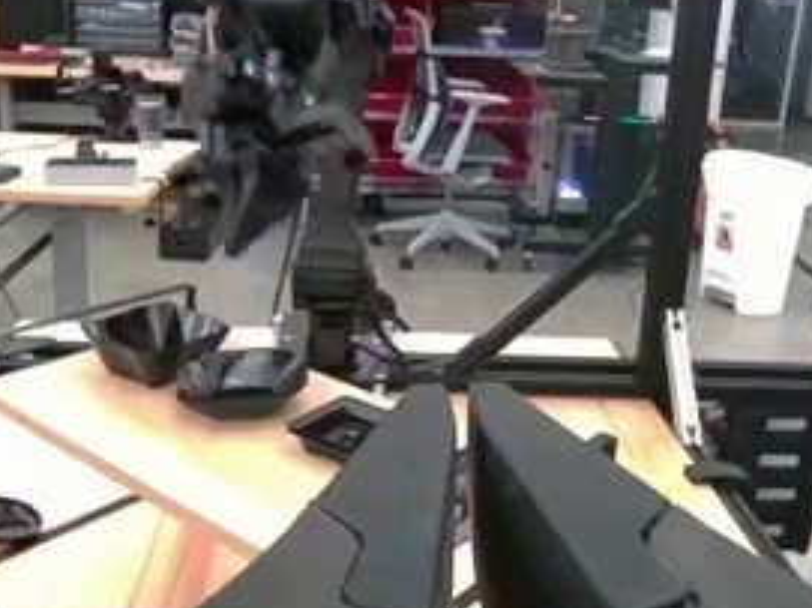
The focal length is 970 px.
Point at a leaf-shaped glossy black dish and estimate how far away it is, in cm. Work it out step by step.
Location: (160, 333)
Opposite edges: (102, 359), (226, 324)
Size in pixels = sqrt((226 - 102)**2 + (359 - 324)**2) = 129 px
Physical size ~ 9.3 cm
Depth = focal length * physical size / size in pixels = 970 * 9.3 / 129 = 69.9 cm
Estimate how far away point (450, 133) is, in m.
4.526
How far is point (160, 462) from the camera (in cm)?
59.7
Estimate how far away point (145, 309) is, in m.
0.744
